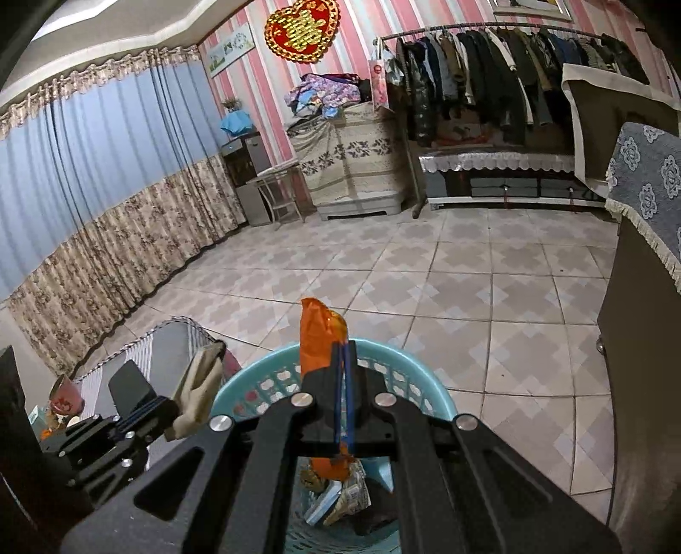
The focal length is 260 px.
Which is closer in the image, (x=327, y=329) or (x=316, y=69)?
(x=327, y=329)

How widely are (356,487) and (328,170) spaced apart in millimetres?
2000

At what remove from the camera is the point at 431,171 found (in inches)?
65.22

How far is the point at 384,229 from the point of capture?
175.3 centimetres

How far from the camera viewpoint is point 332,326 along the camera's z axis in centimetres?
12.9

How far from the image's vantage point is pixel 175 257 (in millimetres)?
2338

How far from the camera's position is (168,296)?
1940mm

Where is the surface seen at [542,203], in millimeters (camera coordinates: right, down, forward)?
(1376, -522, 1347)

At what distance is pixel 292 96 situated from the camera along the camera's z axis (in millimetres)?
1730

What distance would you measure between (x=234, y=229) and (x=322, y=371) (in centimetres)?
329.4

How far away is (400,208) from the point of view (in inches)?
76.51

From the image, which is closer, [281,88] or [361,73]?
[361,73]

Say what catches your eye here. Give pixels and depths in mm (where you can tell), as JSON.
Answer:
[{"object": "orange wrapper", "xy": [317, 341], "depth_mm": 128}, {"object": "pink cup", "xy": [64, 396]}, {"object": "beige bag", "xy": [196, 384], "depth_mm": 168}, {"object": "dark cabinet", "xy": [639, 341]}]

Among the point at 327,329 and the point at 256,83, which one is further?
the point at 256,83

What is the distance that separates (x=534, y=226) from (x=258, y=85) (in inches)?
110.88

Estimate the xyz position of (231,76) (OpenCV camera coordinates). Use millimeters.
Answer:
(-1253, -2312, 2130)

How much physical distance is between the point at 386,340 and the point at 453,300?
0.327 meters

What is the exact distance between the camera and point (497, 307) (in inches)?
34.69
